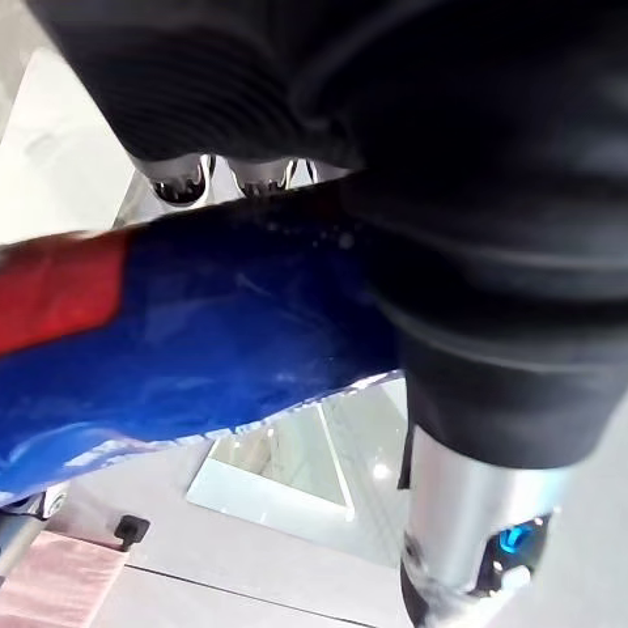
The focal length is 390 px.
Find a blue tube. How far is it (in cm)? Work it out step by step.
Location: (156, 340)
Endpoints: (77, 231), (148, 450)
Size in the image = √((148 − 77)² + (450 − 231)²) = 230 px
Actual size ≈ 5.2 cm
Distance from the camera = focal length × actual size ÷ size in the image = 390 × 5.2 ÷ 230 = 8.8 cm
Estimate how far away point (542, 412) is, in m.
0.065
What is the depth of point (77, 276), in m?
0.086
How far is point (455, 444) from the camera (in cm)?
7.1
